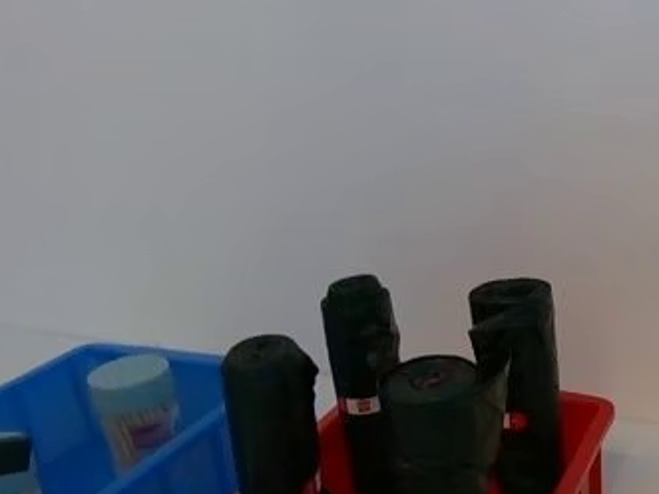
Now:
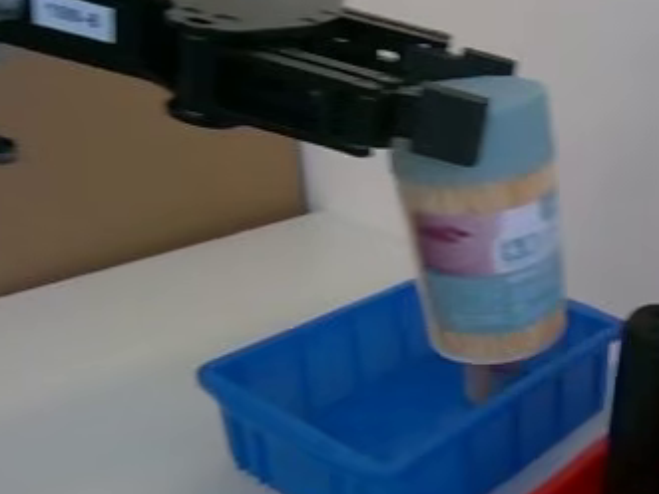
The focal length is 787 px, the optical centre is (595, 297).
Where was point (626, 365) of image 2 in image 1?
[234, 402]
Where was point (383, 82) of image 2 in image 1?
out of view
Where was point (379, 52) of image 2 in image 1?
out of view
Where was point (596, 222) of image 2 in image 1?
[250, 273]
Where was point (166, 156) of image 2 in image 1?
out of view
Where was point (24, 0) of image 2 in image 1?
out of view
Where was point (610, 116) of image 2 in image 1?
[238, 164]
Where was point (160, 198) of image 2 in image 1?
out of view
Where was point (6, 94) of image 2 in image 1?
out of view
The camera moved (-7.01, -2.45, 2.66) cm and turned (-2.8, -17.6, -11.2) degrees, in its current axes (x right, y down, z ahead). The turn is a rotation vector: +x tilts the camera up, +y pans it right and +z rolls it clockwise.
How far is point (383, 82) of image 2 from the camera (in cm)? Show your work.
Match in image 1: out of view, so can't triangulate
Depth ≈ 19.8 cm
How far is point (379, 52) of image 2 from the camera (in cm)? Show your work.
Match in image 1: out of view, so can't triangulate
Depth ≈ 26.4 cm
